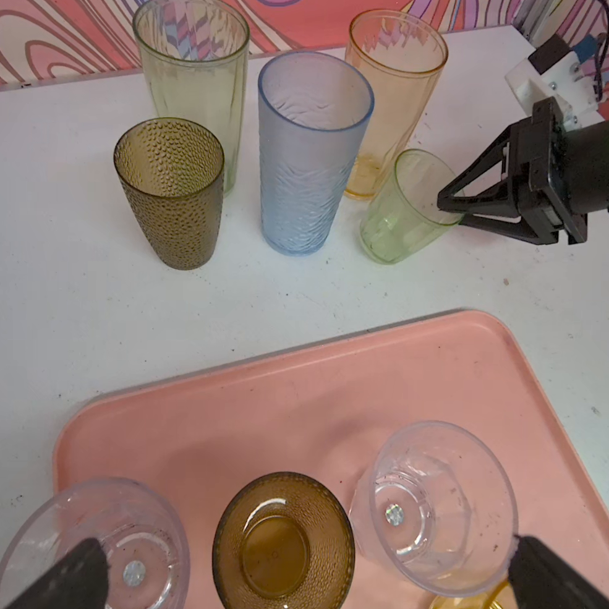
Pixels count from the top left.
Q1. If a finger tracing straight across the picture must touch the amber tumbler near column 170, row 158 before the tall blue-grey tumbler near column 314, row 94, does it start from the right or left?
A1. Left

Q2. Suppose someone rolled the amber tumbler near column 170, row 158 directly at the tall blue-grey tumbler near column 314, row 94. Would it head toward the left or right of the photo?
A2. Right

